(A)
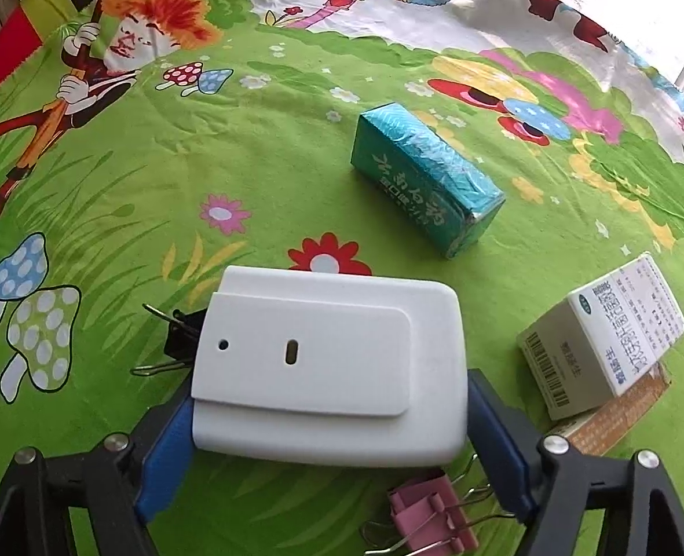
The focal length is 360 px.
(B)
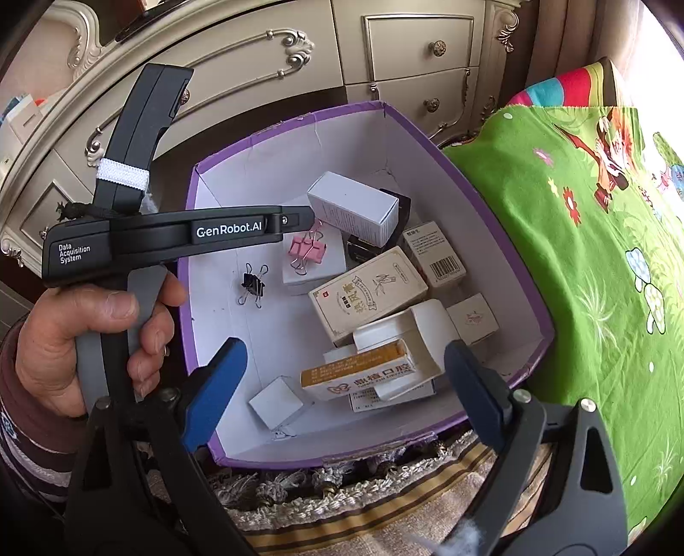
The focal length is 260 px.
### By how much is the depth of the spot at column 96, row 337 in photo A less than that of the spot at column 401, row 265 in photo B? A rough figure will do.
11 cm

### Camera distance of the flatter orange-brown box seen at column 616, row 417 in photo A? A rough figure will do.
roughly 9 cm

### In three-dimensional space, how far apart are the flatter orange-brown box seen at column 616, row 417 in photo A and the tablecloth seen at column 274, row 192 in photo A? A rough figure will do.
roughly 17 cm

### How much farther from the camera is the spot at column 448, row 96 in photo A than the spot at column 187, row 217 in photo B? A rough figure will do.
13 cm

